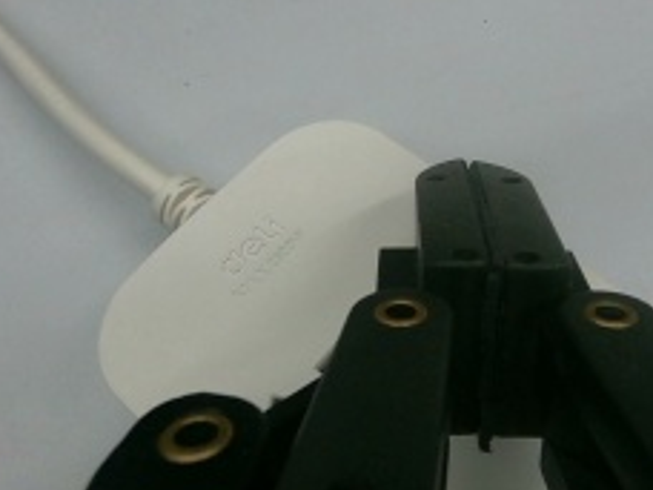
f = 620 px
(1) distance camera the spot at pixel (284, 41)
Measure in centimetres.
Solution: About 18.7 centimetres.
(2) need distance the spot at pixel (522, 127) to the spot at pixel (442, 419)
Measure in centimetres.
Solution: 11.6 centimetres or so.
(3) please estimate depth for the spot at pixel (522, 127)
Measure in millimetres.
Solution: I'd estimate 158 millimetres.
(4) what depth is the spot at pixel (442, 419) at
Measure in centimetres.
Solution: 6.0 centimetres or so.
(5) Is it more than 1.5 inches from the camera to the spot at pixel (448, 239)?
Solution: Yep.
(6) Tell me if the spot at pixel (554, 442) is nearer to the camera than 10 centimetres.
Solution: Yep.
